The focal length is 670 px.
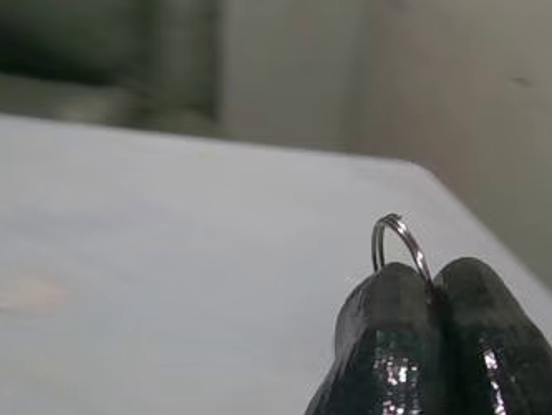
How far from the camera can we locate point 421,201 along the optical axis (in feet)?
2.488

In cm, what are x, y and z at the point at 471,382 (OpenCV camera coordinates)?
(2.0, 1.8, 6.6)

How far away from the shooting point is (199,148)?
0.898m

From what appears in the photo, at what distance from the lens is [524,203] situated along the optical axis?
830mm

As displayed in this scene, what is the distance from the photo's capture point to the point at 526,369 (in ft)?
0.214

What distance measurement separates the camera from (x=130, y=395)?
314mm

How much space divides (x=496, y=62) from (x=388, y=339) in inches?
36.20

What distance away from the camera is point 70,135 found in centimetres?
93.2

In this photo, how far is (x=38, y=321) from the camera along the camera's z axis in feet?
1.208

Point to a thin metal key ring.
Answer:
[398,239]

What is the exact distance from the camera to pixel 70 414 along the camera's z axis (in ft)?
0.983

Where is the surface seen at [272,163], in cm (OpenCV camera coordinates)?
(-0.2, -5.5, 86.1)
